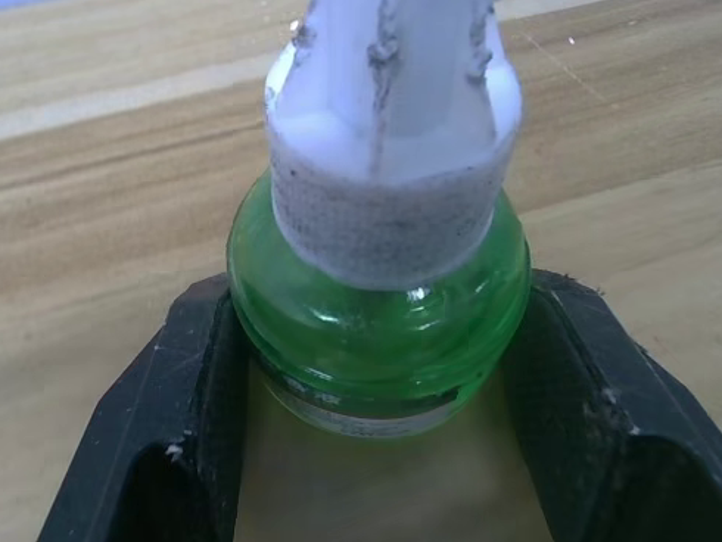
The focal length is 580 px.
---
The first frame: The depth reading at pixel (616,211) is 121 mm.
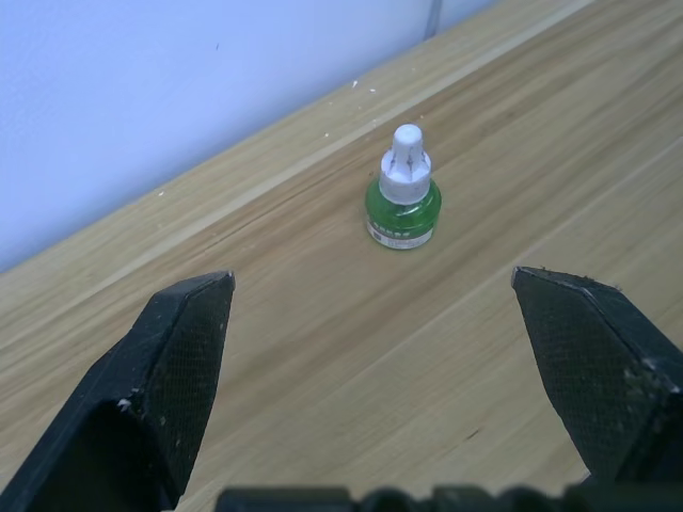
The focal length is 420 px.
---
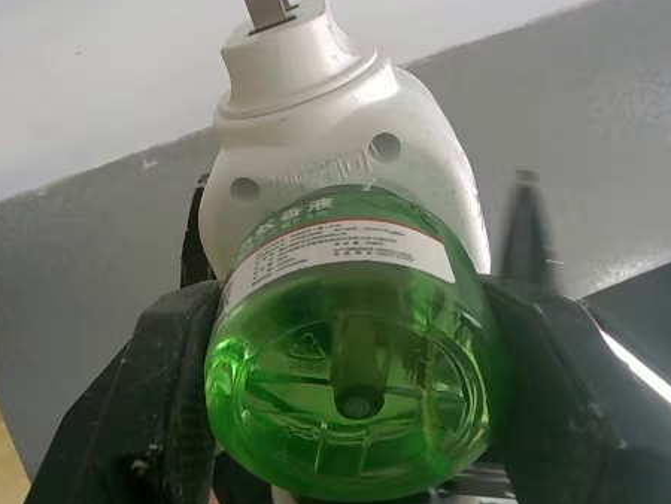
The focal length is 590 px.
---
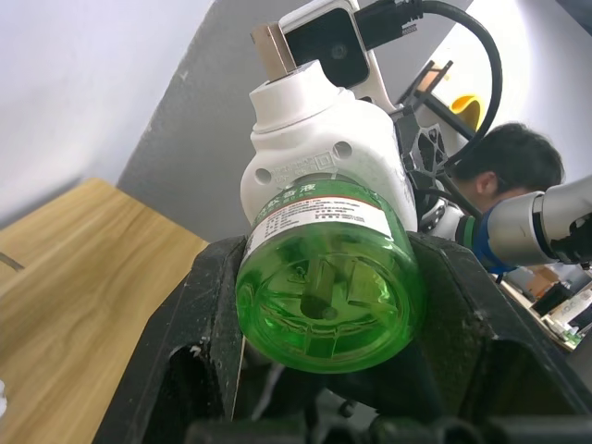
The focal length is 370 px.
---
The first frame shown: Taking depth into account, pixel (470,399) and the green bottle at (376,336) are 27 mm apart.
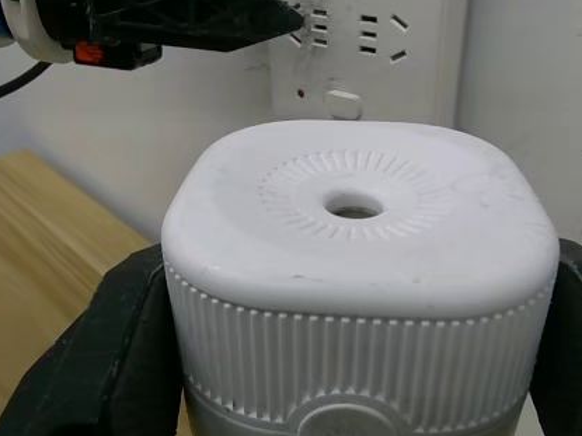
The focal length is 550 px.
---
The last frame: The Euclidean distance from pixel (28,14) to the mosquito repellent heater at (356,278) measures 212 mm.
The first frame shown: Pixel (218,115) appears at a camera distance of 135 mm.
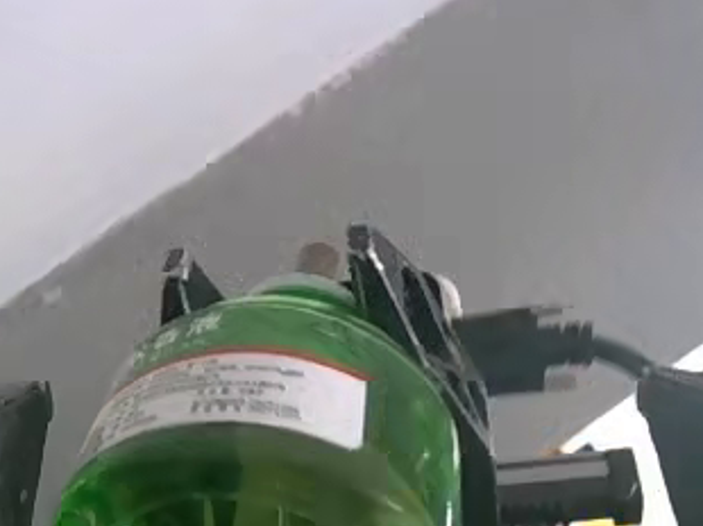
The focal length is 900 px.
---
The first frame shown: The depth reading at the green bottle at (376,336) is 67 mm.
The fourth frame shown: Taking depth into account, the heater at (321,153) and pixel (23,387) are 296 mm apart.
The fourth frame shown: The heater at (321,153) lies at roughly 111 mm from the camera.
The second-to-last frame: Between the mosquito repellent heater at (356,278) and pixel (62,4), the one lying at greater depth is pixel (62,4).
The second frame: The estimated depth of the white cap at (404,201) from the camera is 230 mm.
